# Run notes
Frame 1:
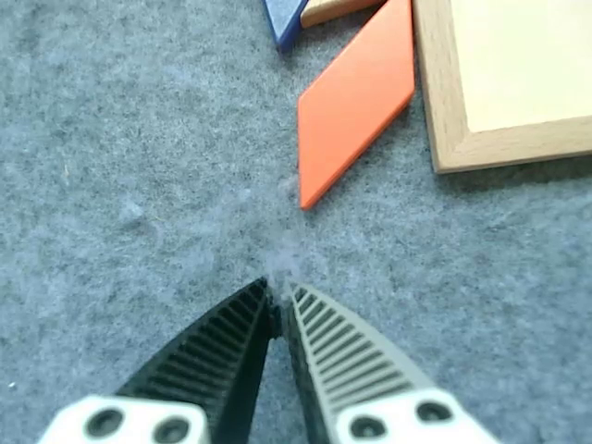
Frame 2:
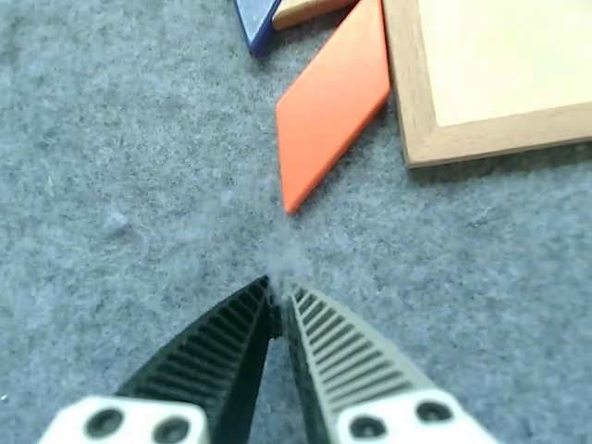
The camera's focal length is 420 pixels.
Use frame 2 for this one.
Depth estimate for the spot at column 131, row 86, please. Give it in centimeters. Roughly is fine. 15 centimeters
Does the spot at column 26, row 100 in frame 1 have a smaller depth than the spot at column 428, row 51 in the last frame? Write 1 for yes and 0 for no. 0
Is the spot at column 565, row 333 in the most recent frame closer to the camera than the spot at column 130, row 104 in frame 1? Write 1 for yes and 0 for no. 1
